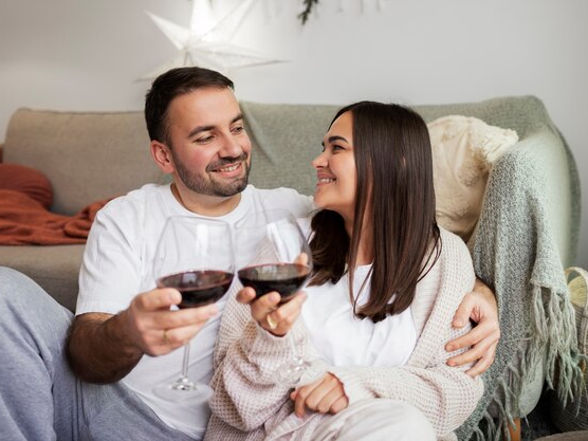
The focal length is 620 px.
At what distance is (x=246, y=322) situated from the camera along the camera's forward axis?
3.87ft

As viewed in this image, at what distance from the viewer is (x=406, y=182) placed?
128 cm

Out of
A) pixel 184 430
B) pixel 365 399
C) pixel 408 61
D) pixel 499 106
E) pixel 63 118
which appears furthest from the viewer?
pixel 63 118

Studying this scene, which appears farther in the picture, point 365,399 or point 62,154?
point 62,154

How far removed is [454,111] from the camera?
2.11m

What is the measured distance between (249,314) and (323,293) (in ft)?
0.55

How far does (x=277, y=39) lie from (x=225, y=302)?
1729mm

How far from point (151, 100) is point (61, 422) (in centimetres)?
78

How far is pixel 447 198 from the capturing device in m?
1.73

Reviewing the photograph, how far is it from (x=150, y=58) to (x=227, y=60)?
54 centimetres

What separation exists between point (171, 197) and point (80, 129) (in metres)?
1.64

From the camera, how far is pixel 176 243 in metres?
0.78

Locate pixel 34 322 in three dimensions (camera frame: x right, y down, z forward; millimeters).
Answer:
(-458, 179, 1091)

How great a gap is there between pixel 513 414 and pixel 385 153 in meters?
0.74

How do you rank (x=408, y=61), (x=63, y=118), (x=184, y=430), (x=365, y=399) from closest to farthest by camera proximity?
(x=365, y=399)
(x=184, y=430)
(x=408, y=61)
(x=63, y=118)

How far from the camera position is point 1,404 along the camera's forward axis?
40.5 inches

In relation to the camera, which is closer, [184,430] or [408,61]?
[184,430]

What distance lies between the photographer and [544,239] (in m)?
1.33

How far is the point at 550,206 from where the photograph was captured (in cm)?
148

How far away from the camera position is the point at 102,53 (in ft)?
10.5

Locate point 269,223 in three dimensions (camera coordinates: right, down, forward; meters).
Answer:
(-0.03, 0.00, 0.84)

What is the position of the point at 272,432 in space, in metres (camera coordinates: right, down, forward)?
(-0.04, 0.37, 1.07)

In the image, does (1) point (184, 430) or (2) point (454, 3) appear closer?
(1) point (184, 430)
